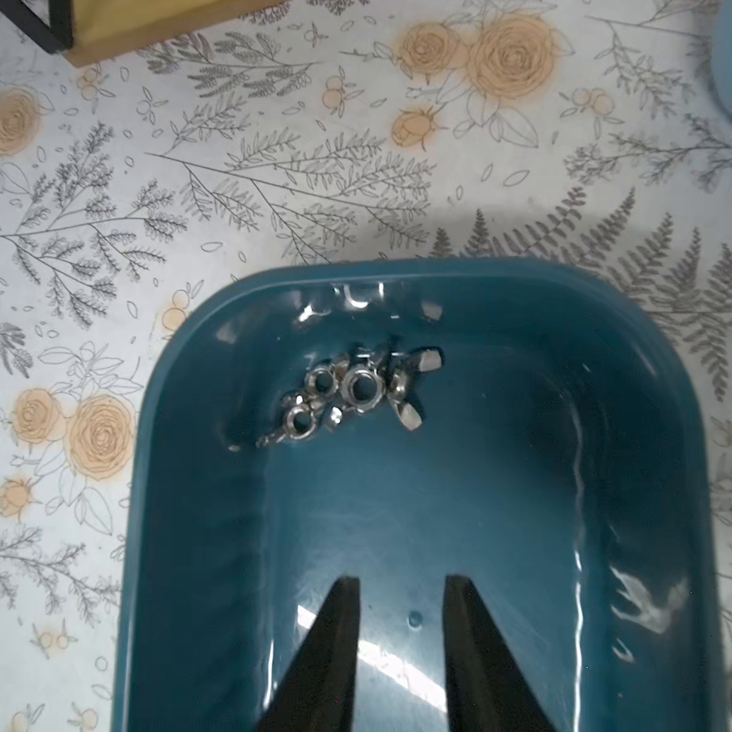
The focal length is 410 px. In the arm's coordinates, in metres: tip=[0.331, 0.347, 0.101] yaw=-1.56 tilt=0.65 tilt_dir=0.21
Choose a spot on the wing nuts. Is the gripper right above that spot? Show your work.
Wing nuts: at (355, 394)
Spot straight below the gripper: (430, 528)
Offset right in the picture ≈ -0.033 m
Offset up in the picture ≈ 0.053 m
Picture right, in the arm's axes = (cos(yaw), sin(yaw)) = (cos(-1.56), sin(-1.56)) = (0.011, -1.000)
Picture up, in the arm's axes = (-sin(yaw), cos(yaw)) = (1.000, 0.011)
Move = offset right * picture right + offset up * picture up = -0.033 * (0.011, -1.000) + 0.053 * (1.000, 0.011) = (0.053, 0.034) m
Target = tip + move = (0.331, 0.347) + (0.053, 0.034) = (0.384, 0.381) m
Distance to move = sqrt(0.053^2 + 0.034^2) = 0.063 m
Lined up (within 0.02 m)? 0.063 >= 0.02, so no
